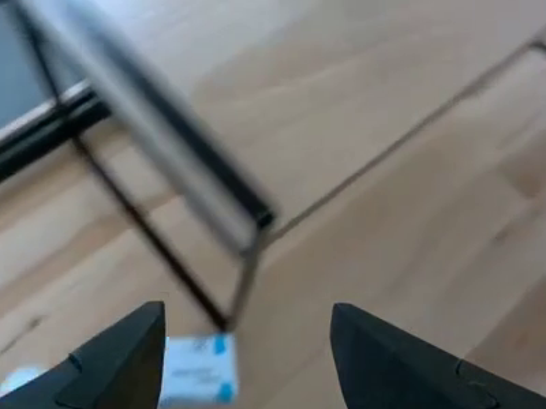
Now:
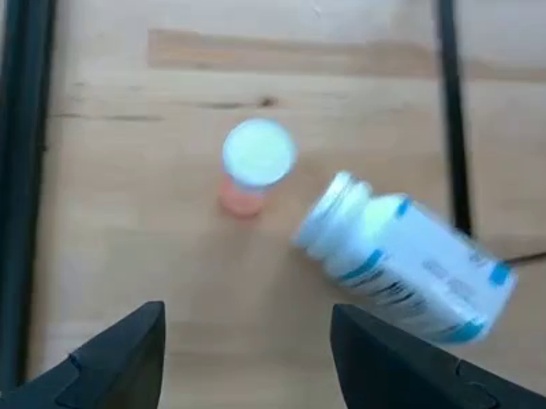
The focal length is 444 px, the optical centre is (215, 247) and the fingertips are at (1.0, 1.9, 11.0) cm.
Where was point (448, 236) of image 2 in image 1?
[177, 346]
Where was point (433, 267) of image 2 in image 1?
[179, 374]
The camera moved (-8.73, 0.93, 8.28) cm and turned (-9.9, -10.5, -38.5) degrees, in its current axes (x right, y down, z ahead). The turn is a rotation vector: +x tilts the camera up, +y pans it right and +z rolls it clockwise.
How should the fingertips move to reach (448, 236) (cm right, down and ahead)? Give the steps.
Match in image 1: (177, 346)
Lens distortion: small
Corrected for the turn = (177, 346) rotated by (9.9, 10.5, 38.5) degrees = (225, 255)
Shift in x = 225 - 448 = -223 px
Pixels from centre = 225 - 215 = 10 px
Depth = (focal length * move right - pixels from centre * move ahead) / shift = (444 * (-8.73) - 10 * 8.28) / (-223) = (-3876.12 - 82.8) / (-223) = -3958.92 / (-223) = 17.8 cm
Right of the camera = (x - centre x) * depth / focal length = (448 - 215) * 17.8 / 444 = 9.3 cm
Down from the camera = (y - centre y) * depth / focal length = (236 - 247) * 17.8 / 444 = -0.4 cm
Offset = (right, down, depth) - fingertips = (9.3, -0.4, 17.8) - (1.0, 1.9, 11.0) = (8.3, -2.3, 6.8) cm
Between the fingers? no
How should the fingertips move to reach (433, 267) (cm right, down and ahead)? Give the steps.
Match in image 1: (179, 374)
Lens distortion: small
Corrected for the turn = (179, 374) rotated by (9.9, 10.5, 38.5) degrees = (211, 277)
Shift in x = 211 - 433 = -222 px
Pixels from centre = 211 - 215 = -4 px
Depth = (focal length * move right - pixels from centre * move ahead) / shift = (444 * (-8.73) - (-4) * 8.28) / (-222) = (-3876.12 - (-33.12)) / (-222) = -3843 / (-222) = 17.3 cm
Right of the camera = (x - centre x) * depth / focal length = (433 - 215) * 17.3 / 444 = 8.5 cm
Down from the camera = (y - centre y) * depth / focal length = (267 - 247) * 17.3 / 444 = 0.8 cm
Offset = (right, down, depth) - fingertips = (8.5, 0.8, 17.3) - (1.0, 1.9, 11.0) = (7.5, -1.1, 6.3) cm
Between the fingers? no
